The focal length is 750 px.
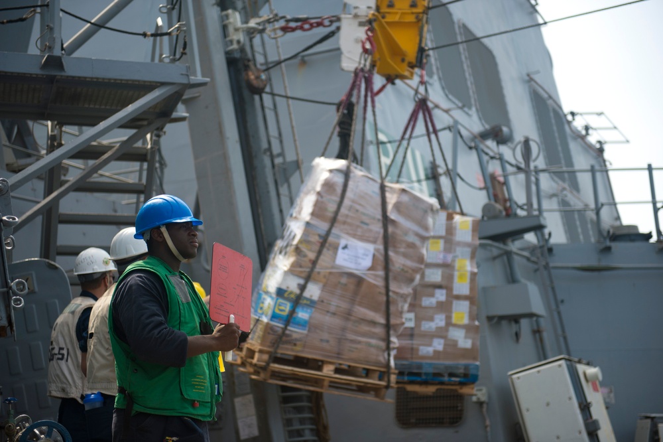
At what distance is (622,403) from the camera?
32.7ft

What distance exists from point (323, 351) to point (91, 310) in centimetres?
206

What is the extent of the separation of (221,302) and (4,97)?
3757 mm

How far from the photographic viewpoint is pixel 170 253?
296 cm

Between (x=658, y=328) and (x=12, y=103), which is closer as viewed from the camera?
(x=12, y=103)

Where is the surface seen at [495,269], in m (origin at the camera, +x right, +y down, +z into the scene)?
(1.99, 0.59, 9.15)

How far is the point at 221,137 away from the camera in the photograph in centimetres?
754

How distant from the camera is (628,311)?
1034 centimetres

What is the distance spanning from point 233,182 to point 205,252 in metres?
1.70

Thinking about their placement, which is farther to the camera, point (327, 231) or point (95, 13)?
point (95, 13)

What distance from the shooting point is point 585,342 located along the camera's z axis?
10.4 metres

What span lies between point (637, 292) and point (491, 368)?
3.58m

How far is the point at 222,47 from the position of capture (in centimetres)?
792

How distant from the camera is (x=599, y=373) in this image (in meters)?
7.81

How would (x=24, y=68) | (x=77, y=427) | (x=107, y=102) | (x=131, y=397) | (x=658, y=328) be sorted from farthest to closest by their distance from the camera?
1. (x=658, y=328)
2. (x=107, y=102)
3. (x=24, y=68)
4. (x=77, y=427)
5. (x=131, y=397)

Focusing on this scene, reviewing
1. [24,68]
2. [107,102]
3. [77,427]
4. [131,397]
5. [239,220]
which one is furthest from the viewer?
[239,220]

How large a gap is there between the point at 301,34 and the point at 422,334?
5155mm

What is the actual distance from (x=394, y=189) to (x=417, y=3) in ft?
8.32

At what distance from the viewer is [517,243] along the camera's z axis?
39.6 feet

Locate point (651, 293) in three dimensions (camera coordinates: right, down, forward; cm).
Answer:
(441, 100, 1041)

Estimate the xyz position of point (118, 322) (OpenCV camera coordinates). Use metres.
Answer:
(-0.79, 0.37, 2.79)

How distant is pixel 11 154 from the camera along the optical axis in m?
8.18

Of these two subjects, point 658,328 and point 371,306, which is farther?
point 658,328
